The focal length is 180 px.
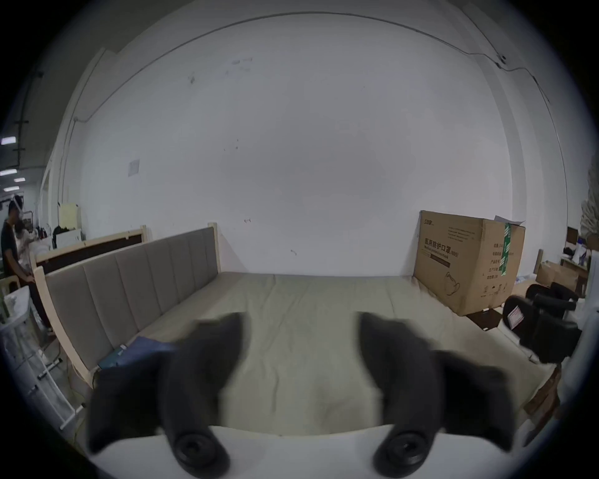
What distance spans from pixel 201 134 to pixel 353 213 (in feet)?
4.32

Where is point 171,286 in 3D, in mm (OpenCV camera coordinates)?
(-654, 233, 732)

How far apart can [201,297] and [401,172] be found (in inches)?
59.27

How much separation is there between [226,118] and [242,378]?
60.94 inches

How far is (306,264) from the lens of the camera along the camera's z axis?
123.5 centimetres

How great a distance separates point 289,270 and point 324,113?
3.766ft

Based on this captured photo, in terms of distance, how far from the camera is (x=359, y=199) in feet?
3.69

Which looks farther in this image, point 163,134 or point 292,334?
point 163,134

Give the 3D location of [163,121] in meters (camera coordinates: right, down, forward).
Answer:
(-1.280, -1.125, 1.088)

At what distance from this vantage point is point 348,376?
41.6cm

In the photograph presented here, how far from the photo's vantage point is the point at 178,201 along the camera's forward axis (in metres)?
1.22

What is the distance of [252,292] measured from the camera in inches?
37.99

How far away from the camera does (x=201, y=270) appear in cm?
101.3

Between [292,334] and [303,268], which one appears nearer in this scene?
[292,334]

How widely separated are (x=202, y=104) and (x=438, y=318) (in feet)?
7.11

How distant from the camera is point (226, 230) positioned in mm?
1234

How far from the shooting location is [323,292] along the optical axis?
968 mm

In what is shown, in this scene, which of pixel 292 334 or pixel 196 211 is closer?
pixel 292 334

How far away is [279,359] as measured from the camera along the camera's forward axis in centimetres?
49.4

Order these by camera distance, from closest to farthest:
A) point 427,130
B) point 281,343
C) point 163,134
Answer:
1. point 281,343
2. point 427,130
3. point 163,134

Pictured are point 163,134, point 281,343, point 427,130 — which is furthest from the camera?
point 163,134

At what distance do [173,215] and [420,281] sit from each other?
6.566ft

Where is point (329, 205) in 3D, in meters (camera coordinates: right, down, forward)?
(0.195, -0.234, 1.148)
